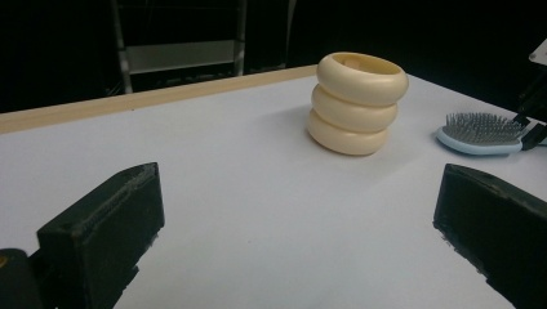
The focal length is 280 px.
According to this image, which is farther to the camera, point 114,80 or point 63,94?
point 114,80

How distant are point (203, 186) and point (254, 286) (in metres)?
0.110

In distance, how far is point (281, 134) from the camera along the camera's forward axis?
359 millimetres

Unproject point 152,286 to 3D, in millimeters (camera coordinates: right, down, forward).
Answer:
(-79, 87, 182)

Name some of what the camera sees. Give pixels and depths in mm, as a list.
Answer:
- cup (358,103): 295 mm

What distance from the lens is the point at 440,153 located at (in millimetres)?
370

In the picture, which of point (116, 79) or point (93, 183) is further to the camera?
point (116, 79)

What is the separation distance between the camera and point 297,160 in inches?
12.50

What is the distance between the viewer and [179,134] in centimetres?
33.0

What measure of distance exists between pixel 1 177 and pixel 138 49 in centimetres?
145.2

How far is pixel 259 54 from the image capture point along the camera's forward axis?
7.899ft

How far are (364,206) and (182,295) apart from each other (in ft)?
0.577

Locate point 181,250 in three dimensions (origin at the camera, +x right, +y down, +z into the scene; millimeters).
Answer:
(-68, 71, 206)

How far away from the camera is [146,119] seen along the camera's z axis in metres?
0.349

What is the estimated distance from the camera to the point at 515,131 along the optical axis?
1.259 feet

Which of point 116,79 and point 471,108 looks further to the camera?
point 116,79

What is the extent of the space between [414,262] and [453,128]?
0.833 ft

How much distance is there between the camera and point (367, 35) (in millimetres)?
1204
